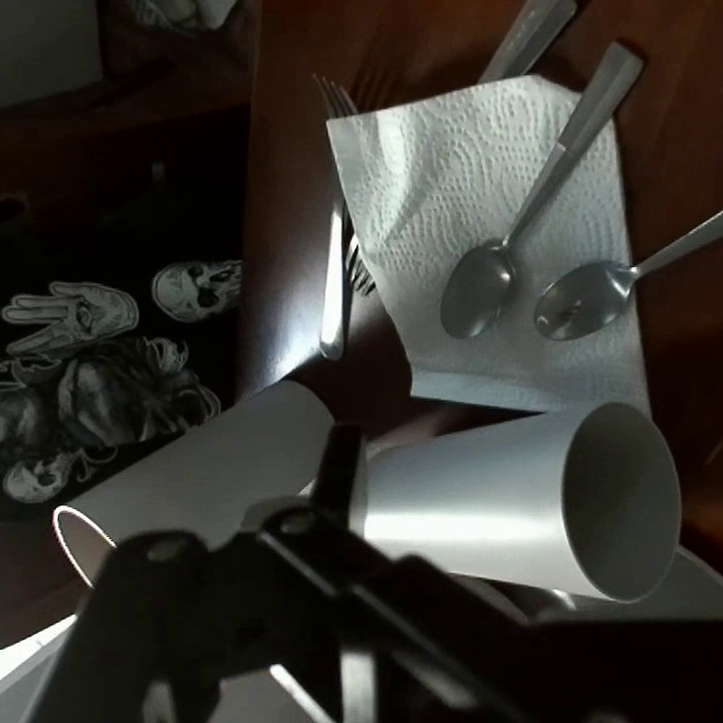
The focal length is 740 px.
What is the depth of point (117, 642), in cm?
8.9
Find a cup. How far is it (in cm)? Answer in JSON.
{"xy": [533, 500], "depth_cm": 31.4}
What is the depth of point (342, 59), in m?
0.363
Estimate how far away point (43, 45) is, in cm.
149.4
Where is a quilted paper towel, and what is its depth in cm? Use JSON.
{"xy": [440, 157], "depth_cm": 34.3}
